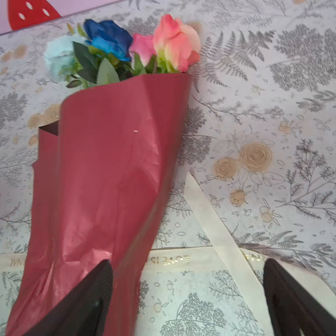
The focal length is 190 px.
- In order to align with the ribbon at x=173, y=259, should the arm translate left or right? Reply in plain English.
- From the hand's current position, the ribbon at x=173, y=259 is to the left.
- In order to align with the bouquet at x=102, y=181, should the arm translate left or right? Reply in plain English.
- From the hand's current position, the bouquet at x=102, y=181 is to the left.
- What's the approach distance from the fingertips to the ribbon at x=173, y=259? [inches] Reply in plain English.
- Counting only the direction the gripper points, the ribbon at x=173, y=259 is ahead of the jaw tips by 3.8 in.
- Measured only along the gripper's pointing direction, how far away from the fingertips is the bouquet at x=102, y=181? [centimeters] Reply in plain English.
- The fingertips would draw level with the bouquet at x=102, y=181 after a forward move of 9.6 cm.
